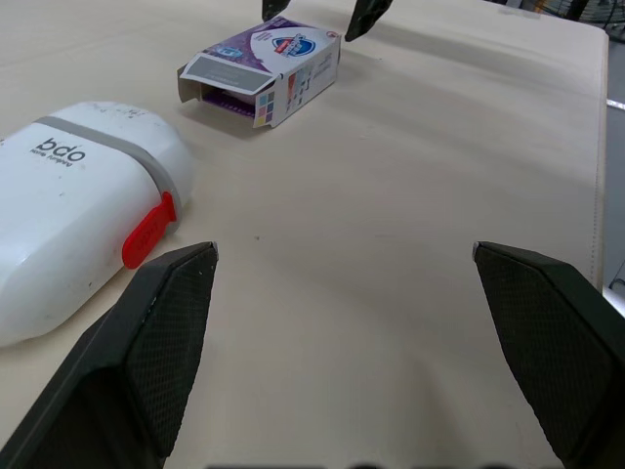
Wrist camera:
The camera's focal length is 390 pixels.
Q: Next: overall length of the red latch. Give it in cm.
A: 3.1 centimetres
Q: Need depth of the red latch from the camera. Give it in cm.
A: 14.4 centimetres
